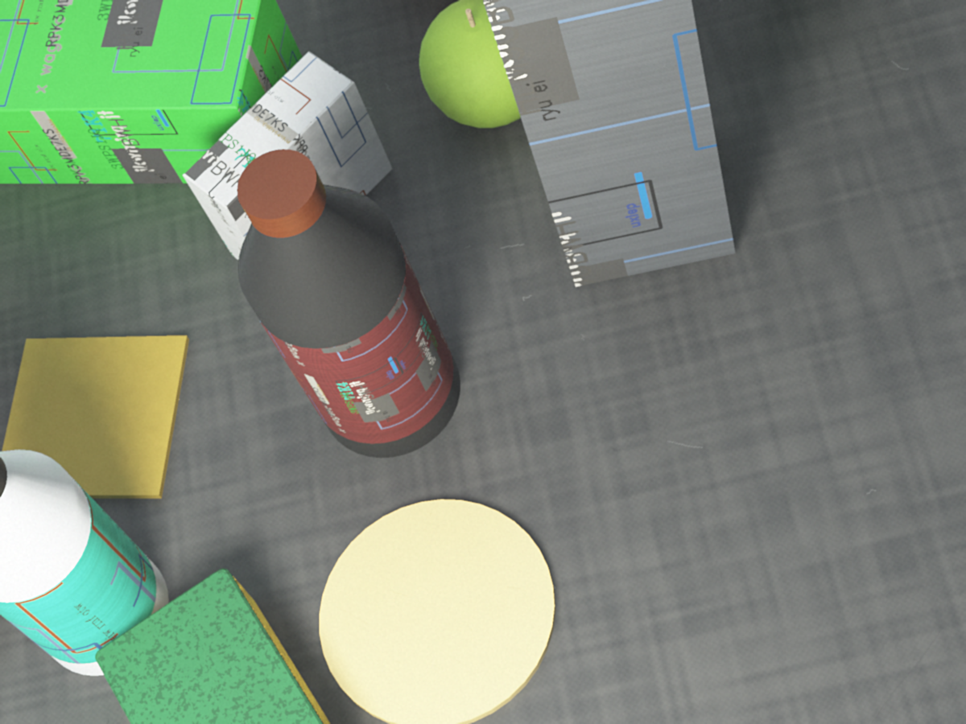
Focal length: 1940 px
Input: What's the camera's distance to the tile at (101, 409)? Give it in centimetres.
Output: 87.3 centimeters
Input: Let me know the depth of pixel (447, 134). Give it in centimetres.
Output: 90.9 centimeters
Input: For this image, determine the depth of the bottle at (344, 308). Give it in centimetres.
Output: 73.1 centimeters
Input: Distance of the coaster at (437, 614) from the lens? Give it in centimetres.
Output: 79.4 centimeters
